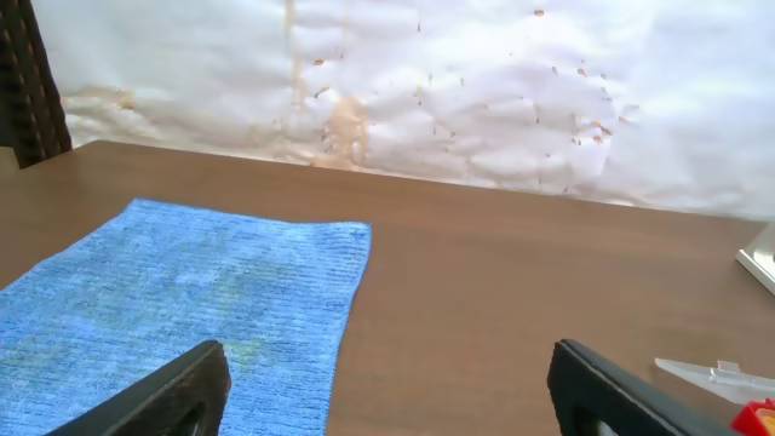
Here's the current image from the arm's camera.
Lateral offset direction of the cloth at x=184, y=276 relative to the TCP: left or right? left
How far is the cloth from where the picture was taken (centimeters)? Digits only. 36.8
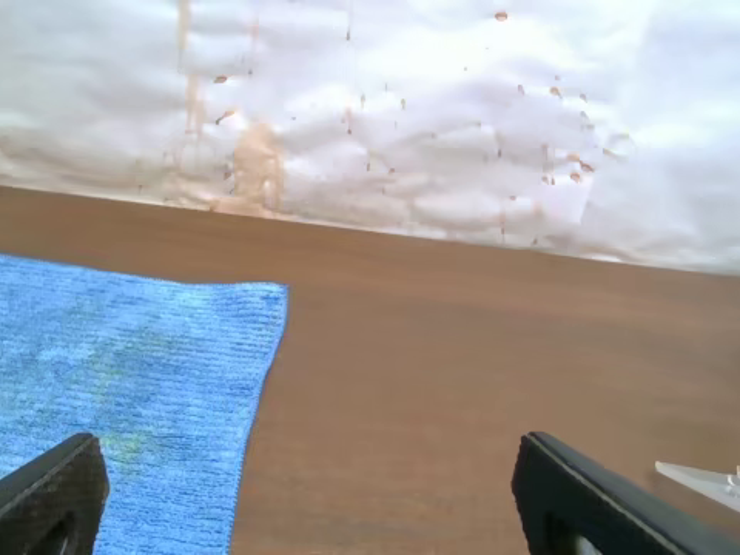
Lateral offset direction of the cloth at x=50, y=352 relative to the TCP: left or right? left
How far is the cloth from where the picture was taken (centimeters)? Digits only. 36.8
